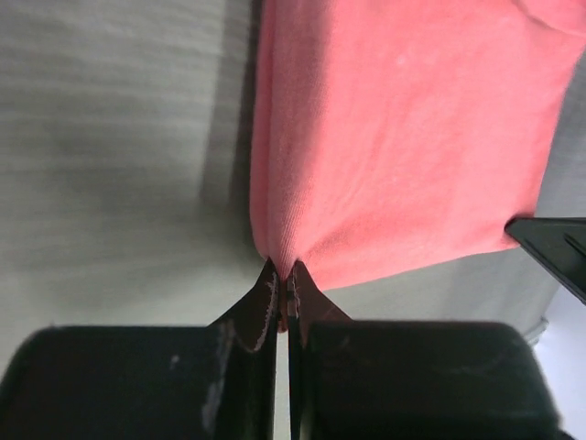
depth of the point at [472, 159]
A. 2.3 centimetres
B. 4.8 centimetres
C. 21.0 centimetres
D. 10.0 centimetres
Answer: C.
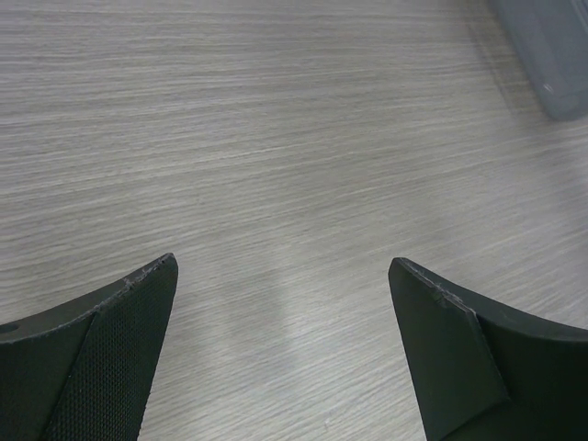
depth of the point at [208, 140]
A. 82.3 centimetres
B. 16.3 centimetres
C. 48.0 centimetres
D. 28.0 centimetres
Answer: D.
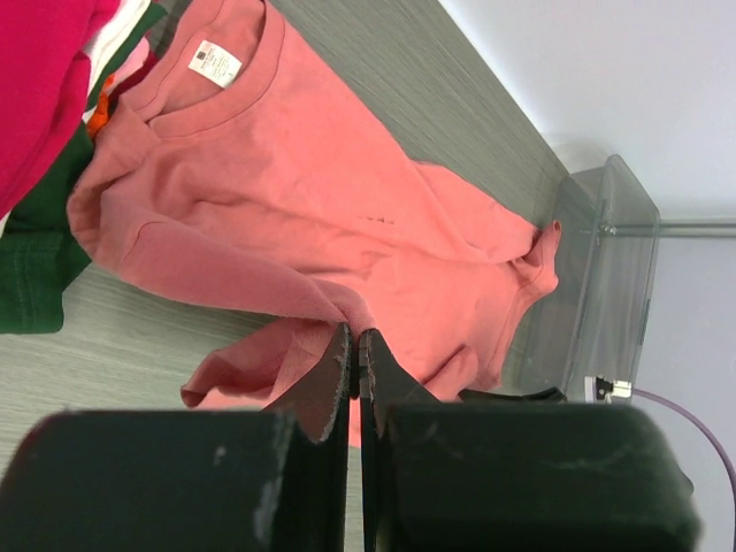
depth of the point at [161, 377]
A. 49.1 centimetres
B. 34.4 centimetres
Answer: B.
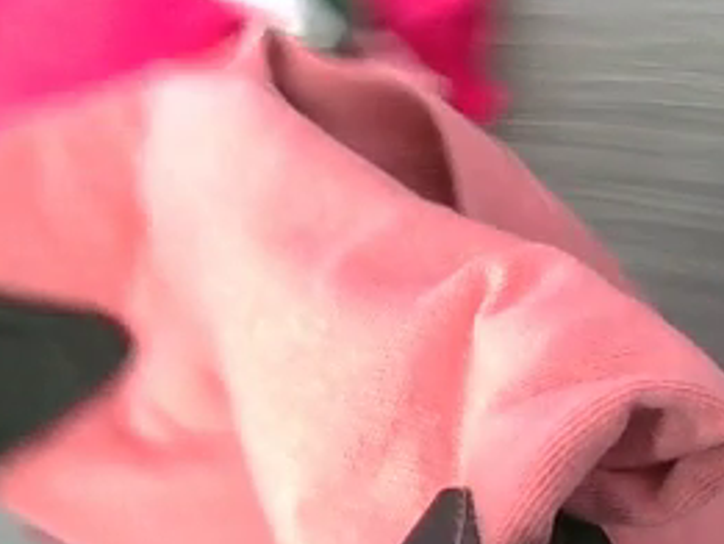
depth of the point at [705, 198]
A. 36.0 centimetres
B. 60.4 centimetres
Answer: A.
